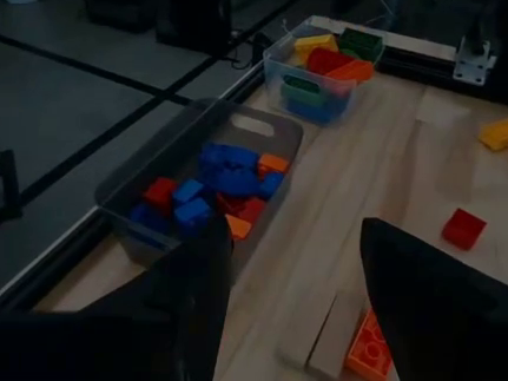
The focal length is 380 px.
### Which way in the onboard image, up or down, gets the tool pointing at the small wooden block near x=336, y=337? Answer in a sentence.
The answer is down.

### What move in the plane at right angles to the fingers makes the tool tip face the orange brick near x=367, y=359 head-on? Answer in centimetres. Tell me briefly.
6.8cm right and 18.3cm down.

### Distance from the jaw tips to the small wooden block near x=336, y=337 along the approach axis? Answer in centimetres. Tell me briefly.
15.5cm from the fingertips.

### Quick one: lateral offset from the jaws to the small wooden block near x=336, y=337? Answer in centimetres. Tell me briefly.
From here, 4.8cm right.

### Tell me the sideways offset of the red block near x=464, y=227 relative to the end effector. Answer in centimetres. Tell me briefly.
19.7cm right, more or less.

### How much approach distance remains between the fingertips and the red block near x=464, y=227? Answer in centimetres. Tell me briefly.
25.8cm in the pointing direction.

### How far does the hand need to go straight ahead to be even with the orange brick near x=367, y=359? Answer in centimetres. Tell me briefly.
About 13.3cm.

